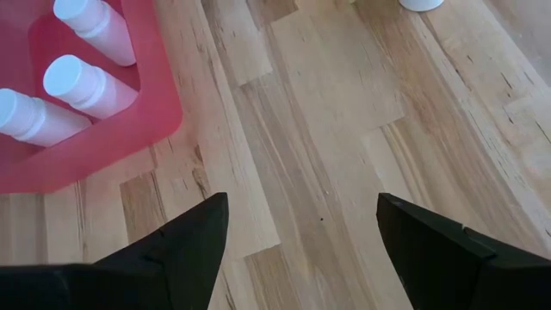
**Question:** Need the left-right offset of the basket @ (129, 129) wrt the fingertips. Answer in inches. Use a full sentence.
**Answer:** Compared with the fingertips, the basket @ (129, 129) sits off to the side by 5.4 in to the left.

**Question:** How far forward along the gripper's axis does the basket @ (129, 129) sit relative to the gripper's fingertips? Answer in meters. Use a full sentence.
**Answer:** Depth-wise, along the approach, the basket @ (129, 129) lies in front of the fingers by 0.128 m.

